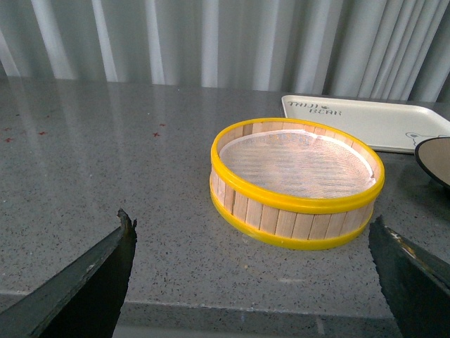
Query: Width across the yellow-rimmed wooden steamer basket at x=310, y=217, please. Answer in cm.
Result: 18.1 centimeters
